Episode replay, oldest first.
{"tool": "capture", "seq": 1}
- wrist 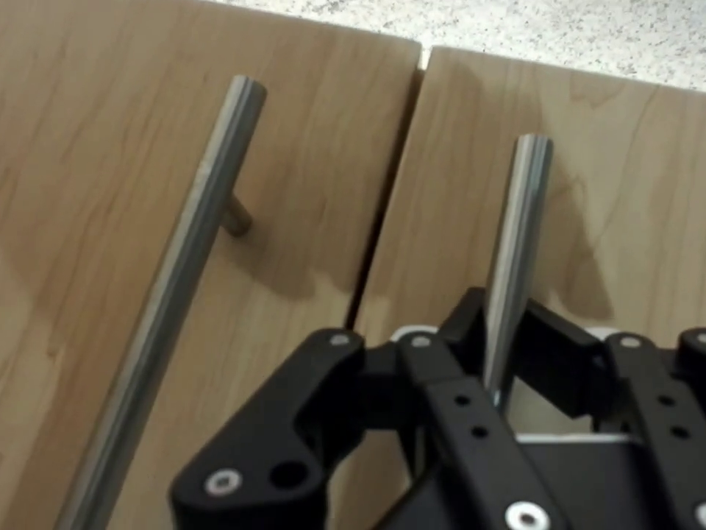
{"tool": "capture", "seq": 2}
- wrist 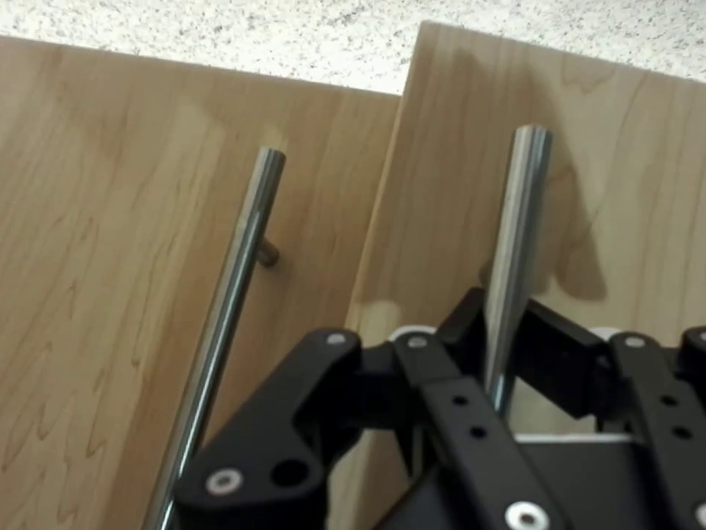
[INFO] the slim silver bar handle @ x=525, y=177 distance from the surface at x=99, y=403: 20.3 centimetres
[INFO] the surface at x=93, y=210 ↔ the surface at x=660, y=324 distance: 24.8 centimetres
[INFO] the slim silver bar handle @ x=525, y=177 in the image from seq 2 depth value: 14.6 centimetres
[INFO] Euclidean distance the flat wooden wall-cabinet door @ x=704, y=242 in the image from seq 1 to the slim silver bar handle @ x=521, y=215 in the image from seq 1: 7.5 centimetres
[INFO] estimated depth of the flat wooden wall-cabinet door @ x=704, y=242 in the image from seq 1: 17.1 centimetres
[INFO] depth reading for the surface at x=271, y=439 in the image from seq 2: 9.5 centimetres
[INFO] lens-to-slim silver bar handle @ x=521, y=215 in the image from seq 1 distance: 14.5 centimetres
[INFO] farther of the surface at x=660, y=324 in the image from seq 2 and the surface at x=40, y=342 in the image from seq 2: the surface at x=40, y=342 in the image from seq 2
